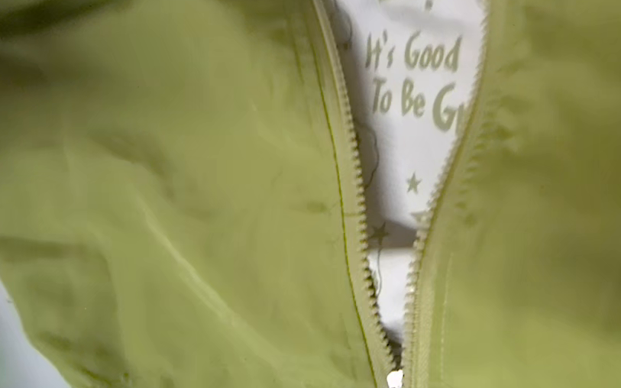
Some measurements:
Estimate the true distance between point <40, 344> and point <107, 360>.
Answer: 3.6 cm.
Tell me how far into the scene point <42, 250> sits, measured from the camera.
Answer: 32.6 cm.
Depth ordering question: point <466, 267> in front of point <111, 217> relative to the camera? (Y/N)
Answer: Y.
